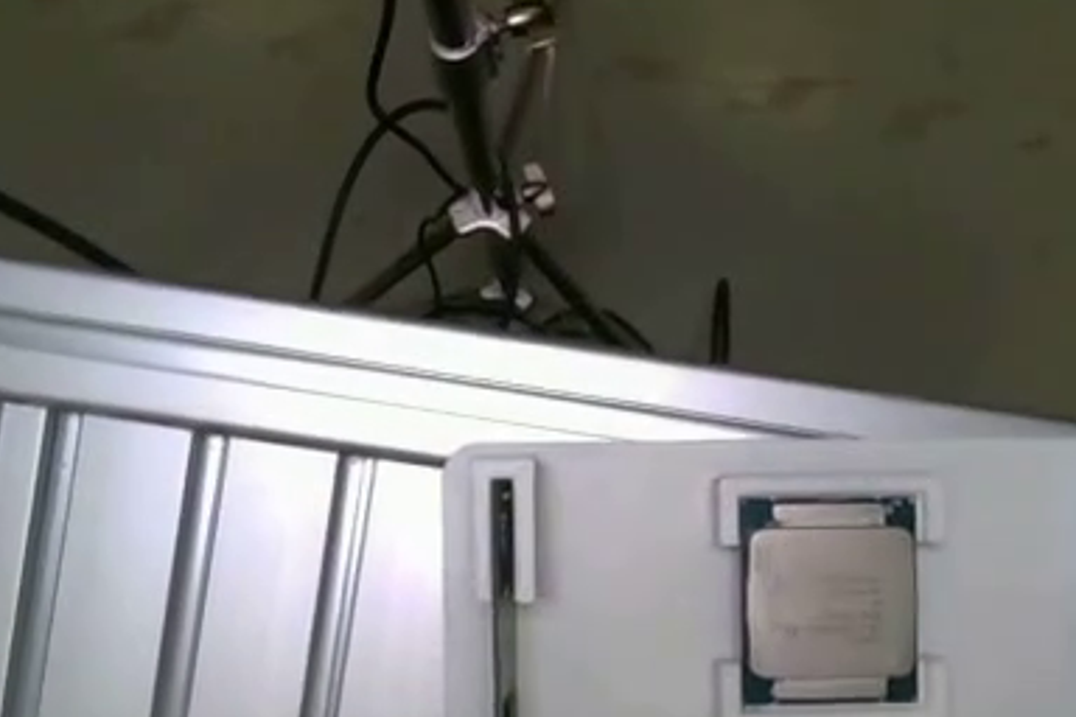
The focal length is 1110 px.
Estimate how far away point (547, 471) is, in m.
0.290
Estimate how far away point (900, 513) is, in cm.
27.8
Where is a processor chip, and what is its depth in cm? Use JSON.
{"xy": [830, 564], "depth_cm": 27.6}
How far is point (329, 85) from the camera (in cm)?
115.9
